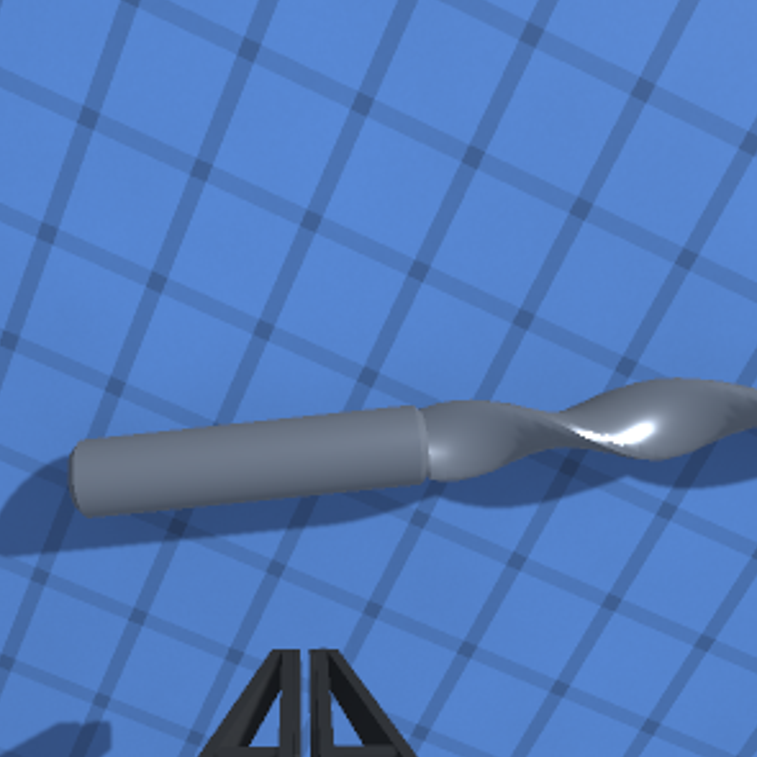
<question>Along the gripper's pointing direction, how far is the fingertip plane from the drill bit (cm)? Format: JSON</question>
<answer>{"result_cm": 1.7}</answer>
<question>Ignoring left-right and up-down, how far ahead of the fingers along the gripper's pointing direction is the spot at (699, 663) (cm)? Format: JSON</question>
<answer>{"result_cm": 2.6}</answer>
<question>from the fingertips, is the spot at (524, 257) under 3.4 cm away
Format: JSON</question>
<answer>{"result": false}</answer>
<question>What is the two-direction offset between the gripper axis and the drill bit (cm)? Format: JSON Use signs: + is right and down.</question>
<answer>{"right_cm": 2.2, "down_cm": -2.8}</answer>
<question>Does reaching the spot at (699, 663) mean moving the hand left or right? Format: JSON</question>
<answer>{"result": "right"}</answer>
